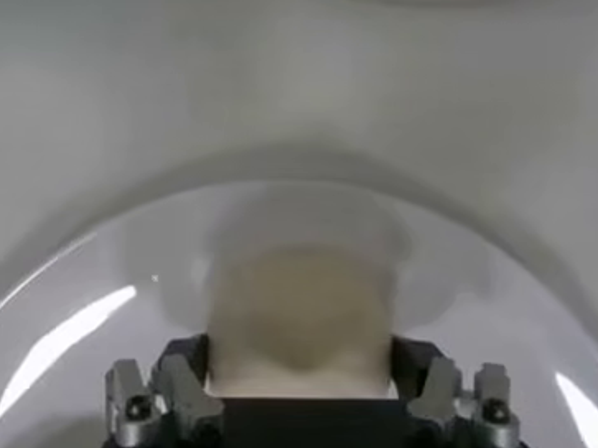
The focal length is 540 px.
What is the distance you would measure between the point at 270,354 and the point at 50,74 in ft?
0.551

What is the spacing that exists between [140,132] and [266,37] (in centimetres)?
7.6

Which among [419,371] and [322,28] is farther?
[322,28]

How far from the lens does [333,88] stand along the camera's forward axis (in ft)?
0.853

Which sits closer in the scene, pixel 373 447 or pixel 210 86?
pixel 373 447

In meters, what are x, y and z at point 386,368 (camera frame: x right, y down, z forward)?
(0.036, 0.061, 0.229)

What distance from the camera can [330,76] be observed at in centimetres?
26.0

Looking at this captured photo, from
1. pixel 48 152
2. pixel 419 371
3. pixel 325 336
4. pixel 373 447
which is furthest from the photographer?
pixel 48 152

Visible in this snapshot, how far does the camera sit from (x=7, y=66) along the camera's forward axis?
0.823ft

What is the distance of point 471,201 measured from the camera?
0.847 ft

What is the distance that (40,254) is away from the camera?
9.51 inches

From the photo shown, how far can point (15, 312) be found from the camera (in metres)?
0.214

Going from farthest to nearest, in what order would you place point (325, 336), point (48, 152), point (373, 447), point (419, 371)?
point (48, 152), point (325, 336), point (419, 371), point (373, 447)

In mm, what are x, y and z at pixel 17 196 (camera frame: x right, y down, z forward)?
(-131, -13, 244)

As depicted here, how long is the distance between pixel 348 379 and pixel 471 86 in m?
0.151

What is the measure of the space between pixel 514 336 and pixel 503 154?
8.6 centimetres

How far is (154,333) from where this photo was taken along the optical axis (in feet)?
0.756

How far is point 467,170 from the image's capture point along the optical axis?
0.852ft

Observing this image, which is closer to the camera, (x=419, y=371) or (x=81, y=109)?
(x=419, y=371)

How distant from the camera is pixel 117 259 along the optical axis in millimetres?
222

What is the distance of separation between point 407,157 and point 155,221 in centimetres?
12.1

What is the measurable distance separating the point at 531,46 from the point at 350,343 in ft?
0.562

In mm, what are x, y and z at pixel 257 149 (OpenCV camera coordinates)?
(-20, -35, 254)
